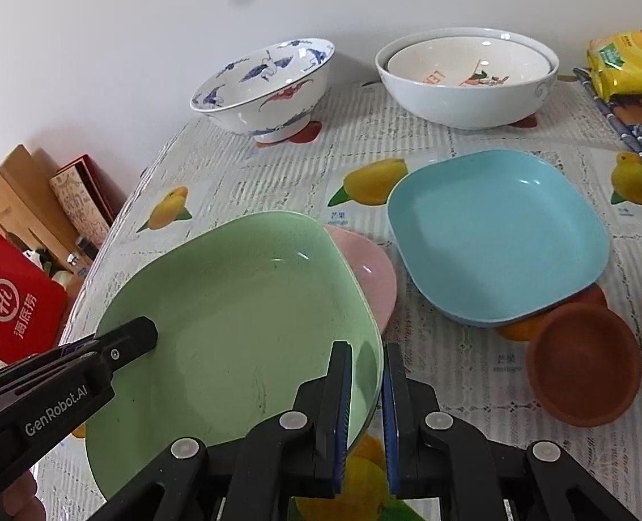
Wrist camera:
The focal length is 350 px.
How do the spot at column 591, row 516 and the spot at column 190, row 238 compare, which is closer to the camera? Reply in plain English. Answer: I'd say the spot at column 591, row 516.
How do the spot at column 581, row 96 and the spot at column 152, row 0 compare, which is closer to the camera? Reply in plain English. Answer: I'd say the spot at column 581, row 96.
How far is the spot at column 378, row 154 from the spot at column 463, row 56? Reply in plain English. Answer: About 194 mm.
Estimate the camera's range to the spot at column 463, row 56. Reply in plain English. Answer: Depth: 355 mm.
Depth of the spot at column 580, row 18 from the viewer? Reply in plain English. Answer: Depth: 285 mm.
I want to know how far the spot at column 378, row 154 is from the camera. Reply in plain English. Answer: It's 326 mm away.
